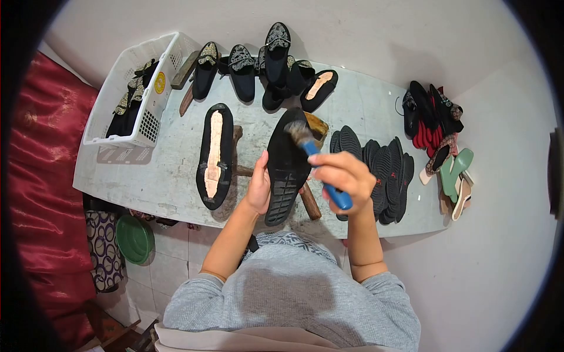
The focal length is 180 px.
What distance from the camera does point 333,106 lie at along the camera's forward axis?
61.9 centimetres

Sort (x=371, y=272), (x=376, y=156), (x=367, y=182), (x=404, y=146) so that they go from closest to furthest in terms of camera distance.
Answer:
(x=367, y=182), (x=371, y=272), (x=376, y=156), (x=404, y=146)

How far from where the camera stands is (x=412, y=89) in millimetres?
619

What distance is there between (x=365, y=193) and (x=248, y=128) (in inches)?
18.30

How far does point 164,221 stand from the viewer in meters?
1.064

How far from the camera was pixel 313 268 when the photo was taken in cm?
27.3

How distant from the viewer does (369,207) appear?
0.836 feet

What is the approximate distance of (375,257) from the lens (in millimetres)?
295

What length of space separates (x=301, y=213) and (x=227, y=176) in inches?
10.34

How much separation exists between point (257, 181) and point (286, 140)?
0.082 meters

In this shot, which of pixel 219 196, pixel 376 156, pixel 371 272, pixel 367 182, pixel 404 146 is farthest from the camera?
pixel 404 146

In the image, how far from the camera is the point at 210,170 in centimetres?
36.9

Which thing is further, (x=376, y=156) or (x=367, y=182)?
(x=376, y=156)

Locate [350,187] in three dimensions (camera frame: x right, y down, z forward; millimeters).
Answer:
(69, 14, 186)

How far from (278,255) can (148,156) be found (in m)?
0.561

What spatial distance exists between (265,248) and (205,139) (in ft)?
0.868

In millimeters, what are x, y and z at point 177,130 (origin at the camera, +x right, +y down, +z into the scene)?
(-382, -151, 538)

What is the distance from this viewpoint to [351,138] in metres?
0.551

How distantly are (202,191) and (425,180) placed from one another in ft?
2.693

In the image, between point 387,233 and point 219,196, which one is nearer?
point 219,196

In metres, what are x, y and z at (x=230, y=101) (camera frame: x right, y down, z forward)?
(-0.196, -0.254, 0.577)

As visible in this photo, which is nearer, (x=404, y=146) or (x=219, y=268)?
(x=219, y=268)

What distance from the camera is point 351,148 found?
0.535 metres
